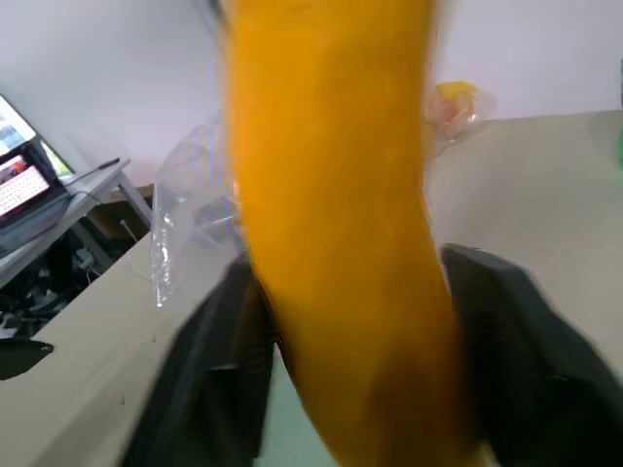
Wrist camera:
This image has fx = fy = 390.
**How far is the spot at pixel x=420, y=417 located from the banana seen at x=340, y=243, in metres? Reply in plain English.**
Straight line: 0.034 m.

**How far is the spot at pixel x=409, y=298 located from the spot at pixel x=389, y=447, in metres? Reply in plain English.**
Straight line: 0.028 m.

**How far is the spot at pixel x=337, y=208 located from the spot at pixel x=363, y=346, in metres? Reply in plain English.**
Straight line: 0.024 m.

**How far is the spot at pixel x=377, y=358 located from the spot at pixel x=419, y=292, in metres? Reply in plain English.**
Straight line: 0.013 m.

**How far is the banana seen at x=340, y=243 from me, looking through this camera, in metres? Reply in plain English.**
Looks like 0.062 m.

